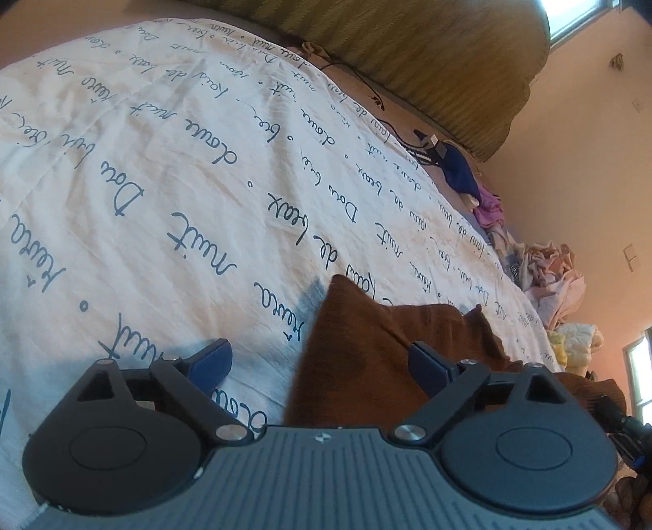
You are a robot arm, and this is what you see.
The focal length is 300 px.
### Depth estimate for the point at column 416, row 328, please.
around 25.5 centimeters

### depth from camera for the point at column 103, row 336
around 10.3 centimeters

### Between the point at column 192, row 183 and the point at column 103, row 336, what's the distance?
around 10.1 centimeters

### What is the depth value of the point at column 437, row 260?
around 35.6 centimeters

